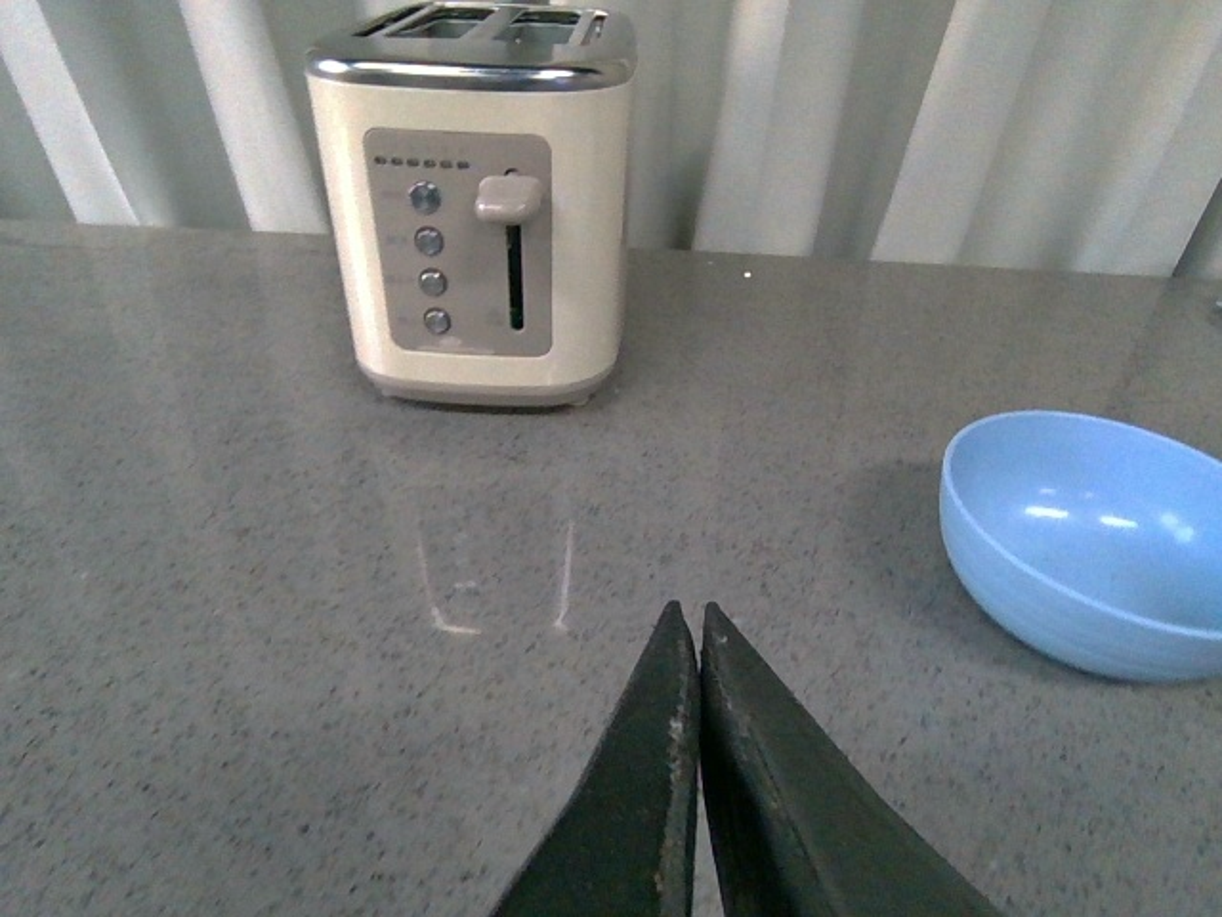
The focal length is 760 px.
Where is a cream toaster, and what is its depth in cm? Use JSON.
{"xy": [480, 213], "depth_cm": 32.5}
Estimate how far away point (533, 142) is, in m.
0.332
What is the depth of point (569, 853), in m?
0.060
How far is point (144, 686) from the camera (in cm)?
27.3
